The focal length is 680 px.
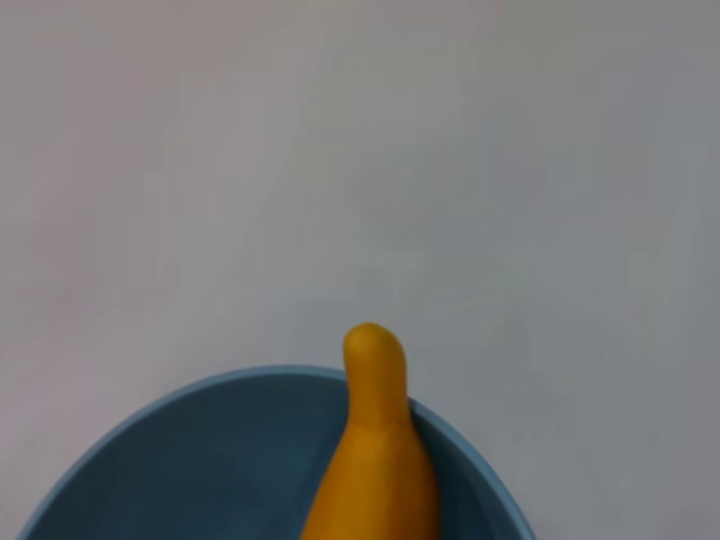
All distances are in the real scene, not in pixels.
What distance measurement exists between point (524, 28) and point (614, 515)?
0.907 ft

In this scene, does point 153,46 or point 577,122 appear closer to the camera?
point 577,122

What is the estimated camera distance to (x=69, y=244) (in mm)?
400

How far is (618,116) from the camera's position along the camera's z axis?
345mm

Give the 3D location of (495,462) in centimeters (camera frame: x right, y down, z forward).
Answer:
(4.9, 7.4, 26.4)

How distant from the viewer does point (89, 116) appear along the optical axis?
46.7cm

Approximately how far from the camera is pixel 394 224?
13.54 inches

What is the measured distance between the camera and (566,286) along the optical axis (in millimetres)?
299

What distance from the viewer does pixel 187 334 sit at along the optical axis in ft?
1.113

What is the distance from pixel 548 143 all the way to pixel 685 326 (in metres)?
0.119

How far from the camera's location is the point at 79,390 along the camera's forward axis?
1.106 ft

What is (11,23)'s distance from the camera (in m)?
0.570

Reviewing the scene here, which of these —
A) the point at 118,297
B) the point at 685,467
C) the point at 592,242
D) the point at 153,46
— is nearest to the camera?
the point at 685,467

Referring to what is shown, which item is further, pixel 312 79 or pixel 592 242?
pixel 312 79

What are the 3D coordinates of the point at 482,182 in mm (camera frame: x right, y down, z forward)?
(58, -45, 344)

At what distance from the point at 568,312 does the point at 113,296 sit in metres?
0.234

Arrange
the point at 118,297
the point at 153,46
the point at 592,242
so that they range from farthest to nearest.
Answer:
1. the point at 153,46
2. the point at 118,297
3. the point at 592,242

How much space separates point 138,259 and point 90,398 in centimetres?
8.3

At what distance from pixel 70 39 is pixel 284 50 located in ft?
0.633

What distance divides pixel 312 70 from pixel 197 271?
0.155m

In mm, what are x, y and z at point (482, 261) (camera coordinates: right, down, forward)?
(53, -5, 317)

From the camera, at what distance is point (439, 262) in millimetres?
323
